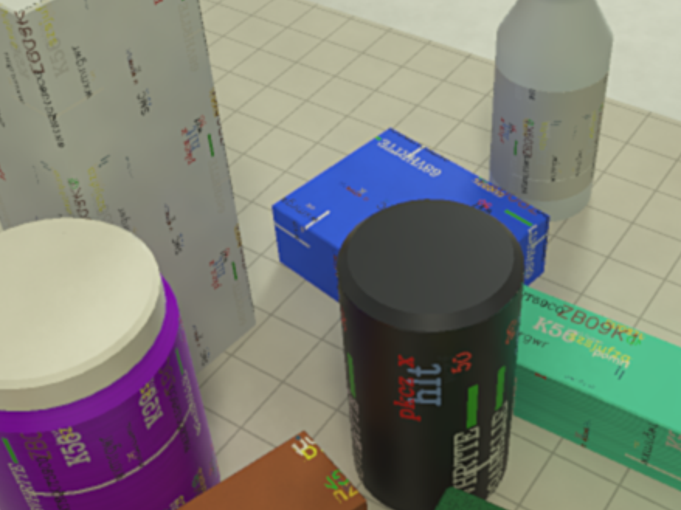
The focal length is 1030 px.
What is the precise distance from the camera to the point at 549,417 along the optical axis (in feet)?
1.445

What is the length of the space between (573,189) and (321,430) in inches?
7.36

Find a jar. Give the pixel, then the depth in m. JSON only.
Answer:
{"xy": [69, 386], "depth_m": 0.326}

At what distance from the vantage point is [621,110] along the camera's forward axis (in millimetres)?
611

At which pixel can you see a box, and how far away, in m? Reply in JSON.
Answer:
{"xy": [90, 84], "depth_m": 0.359}

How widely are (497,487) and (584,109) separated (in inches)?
7.49

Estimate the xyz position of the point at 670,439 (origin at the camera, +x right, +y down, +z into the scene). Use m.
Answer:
(0.131, 0.073, 0.404)

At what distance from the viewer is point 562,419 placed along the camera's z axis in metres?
0.436

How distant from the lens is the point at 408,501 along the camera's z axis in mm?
410

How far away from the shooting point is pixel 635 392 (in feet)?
1.359

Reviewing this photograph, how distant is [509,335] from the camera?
35.9 cm

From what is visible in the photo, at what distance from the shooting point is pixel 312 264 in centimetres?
50.9

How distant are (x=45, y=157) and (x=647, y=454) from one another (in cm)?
26.4

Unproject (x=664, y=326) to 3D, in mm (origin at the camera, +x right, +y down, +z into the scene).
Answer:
(155, 34, 487)

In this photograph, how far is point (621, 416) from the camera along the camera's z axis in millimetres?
413
